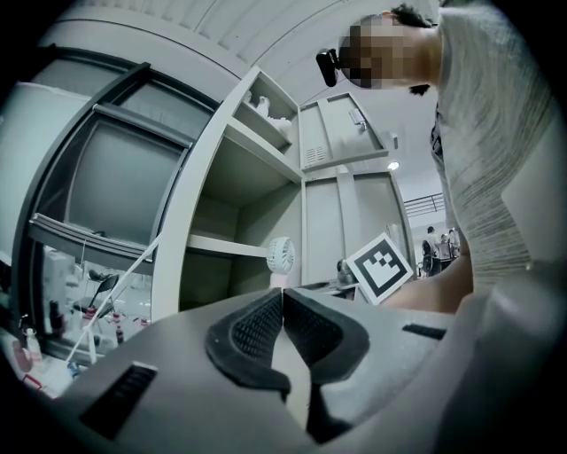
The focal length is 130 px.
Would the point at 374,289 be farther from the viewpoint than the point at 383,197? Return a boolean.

False

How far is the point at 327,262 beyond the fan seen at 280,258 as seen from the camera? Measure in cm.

9.4 centimeters

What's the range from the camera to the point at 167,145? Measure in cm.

69.5 centimeters

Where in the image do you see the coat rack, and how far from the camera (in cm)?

Not in this picture

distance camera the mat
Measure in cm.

No mat in view

